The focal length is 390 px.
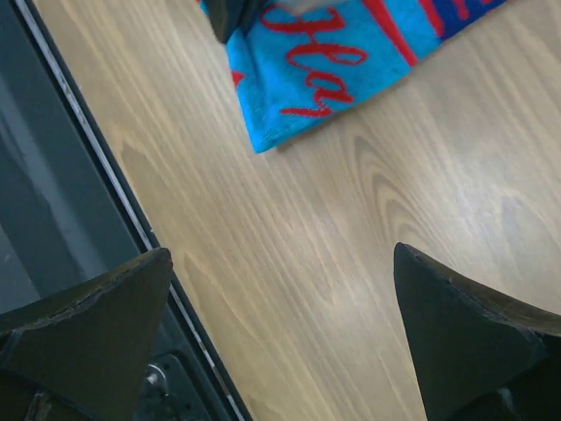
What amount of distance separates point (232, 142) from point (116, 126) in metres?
0.106

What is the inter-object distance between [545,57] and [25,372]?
0.291 m

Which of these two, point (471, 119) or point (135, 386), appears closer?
point (135, 386)

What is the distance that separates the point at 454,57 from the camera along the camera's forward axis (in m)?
0.244

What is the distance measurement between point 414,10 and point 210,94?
0.156 meters

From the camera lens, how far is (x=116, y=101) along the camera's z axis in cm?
32.1

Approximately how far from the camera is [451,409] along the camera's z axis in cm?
9.4

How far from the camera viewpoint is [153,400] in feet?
1.187

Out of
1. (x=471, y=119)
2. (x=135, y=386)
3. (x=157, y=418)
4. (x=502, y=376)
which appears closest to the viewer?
(x=502, y=376)

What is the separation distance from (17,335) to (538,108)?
0.281 meters

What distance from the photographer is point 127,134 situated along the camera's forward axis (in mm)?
322

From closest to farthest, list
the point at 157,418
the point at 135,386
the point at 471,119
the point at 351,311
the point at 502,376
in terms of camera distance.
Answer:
the point at 502,376 → the point at 135,386 → the point at 471,119 → the point at 351,311 → the point at 157,418

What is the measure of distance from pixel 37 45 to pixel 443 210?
1.182 feet

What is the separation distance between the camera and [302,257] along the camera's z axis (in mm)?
295

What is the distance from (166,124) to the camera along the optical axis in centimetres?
31.1

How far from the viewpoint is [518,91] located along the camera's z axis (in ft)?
0.775

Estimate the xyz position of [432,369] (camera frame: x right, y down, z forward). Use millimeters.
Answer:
(43, 45, 107)

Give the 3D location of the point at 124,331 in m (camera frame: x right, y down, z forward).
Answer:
(-0.044, 0.034, 0.110)

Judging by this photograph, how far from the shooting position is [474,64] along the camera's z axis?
241mm

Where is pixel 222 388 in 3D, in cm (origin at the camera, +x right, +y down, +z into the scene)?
(-5.0, 15.4, 33.6)

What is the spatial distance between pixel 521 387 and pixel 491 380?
1.0 centimetres

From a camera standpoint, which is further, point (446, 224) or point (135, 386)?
point (446, 224)

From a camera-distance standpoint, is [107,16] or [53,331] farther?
[107,16]
